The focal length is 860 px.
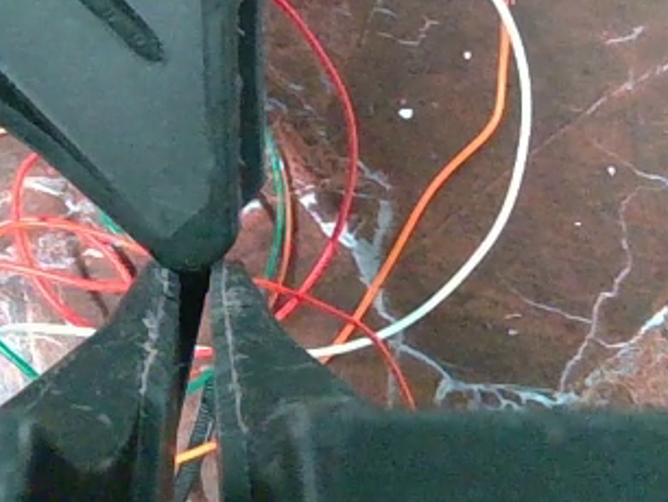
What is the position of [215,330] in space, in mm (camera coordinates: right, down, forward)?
(-15, 10, 110)

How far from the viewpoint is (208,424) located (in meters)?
0.079

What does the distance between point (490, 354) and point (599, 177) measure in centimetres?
5.5

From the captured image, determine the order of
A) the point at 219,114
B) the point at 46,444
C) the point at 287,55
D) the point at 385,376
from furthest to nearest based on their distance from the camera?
the point at 287,55 > the point at 385,376 > the point at 219,114 > the point at 46,444

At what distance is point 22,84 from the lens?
119mm

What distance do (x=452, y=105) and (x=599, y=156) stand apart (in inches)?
1.56

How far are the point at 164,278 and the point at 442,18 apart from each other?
144 mm

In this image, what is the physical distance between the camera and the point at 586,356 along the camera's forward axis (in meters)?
0.222

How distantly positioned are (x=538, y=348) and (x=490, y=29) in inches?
3.48

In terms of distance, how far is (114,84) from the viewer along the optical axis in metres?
0.118

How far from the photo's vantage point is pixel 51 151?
125 mm

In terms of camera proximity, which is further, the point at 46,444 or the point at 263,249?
the point at 263,249

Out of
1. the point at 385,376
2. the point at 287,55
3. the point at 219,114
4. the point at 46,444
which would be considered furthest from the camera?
the point at 287,55

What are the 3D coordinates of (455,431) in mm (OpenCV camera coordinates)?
(5, 7, 35)

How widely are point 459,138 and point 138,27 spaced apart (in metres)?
0.135

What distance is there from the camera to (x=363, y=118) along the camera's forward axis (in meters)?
0.236

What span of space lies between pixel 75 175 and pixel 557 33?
6.38 inches

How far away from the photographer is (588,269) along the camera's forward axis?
0.228 metres

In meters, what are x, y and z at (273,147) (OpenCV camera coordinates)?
(-0.017, -0.028, 0.233)

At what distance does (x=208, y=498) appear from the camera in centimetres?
4.5

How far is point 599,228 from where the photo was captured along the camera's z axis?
230 mm

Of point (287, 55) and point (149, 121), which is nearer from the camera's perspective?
point (149, 121)
